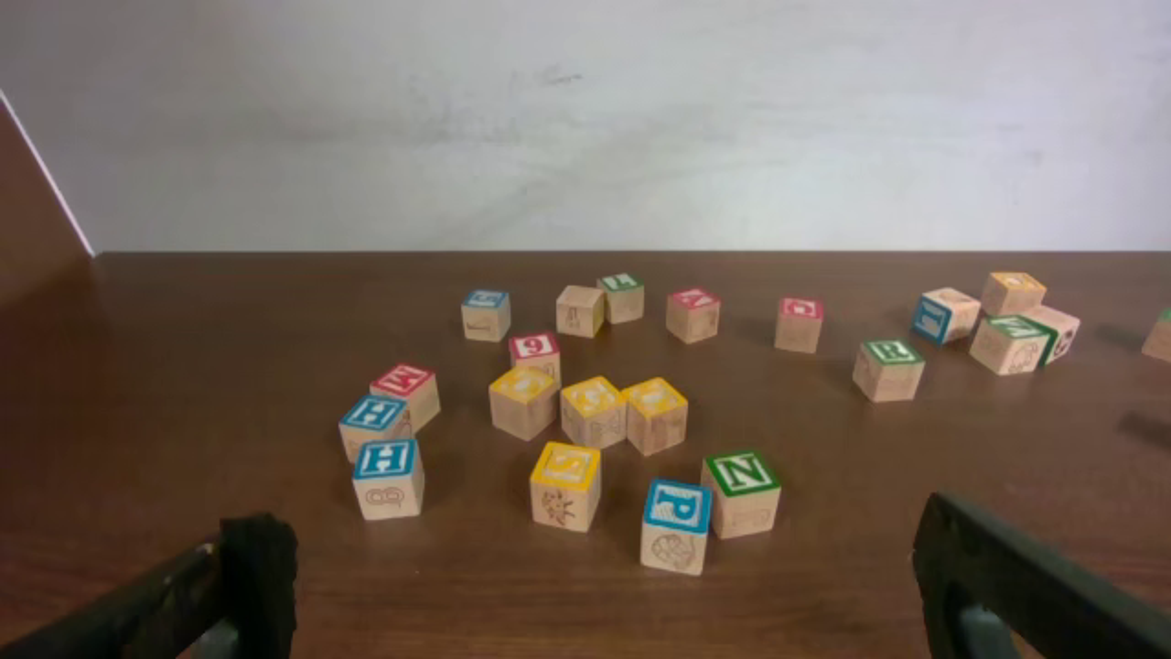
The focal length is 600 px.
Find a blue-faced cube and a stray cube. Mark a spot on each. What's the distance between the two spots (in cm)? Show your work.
Blue-faced cube: at (388, 467), depth: about 30.6 cm
Stray cube: at (677, 515), depth: about 27.8 cm
Offset in the image plane: about 14.6 cm
Depth offset = 30.6 - 27.8 = 2.8 cm
Total distance = sqrt(offset in the image plane^2 + depth offset^2) = sqrt(14.6^2 + 2.8^2) = 14.9 cm
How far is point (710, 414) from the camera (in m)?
0.390
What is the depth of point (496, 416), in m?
0.376
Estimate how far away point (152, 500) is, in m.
0.330
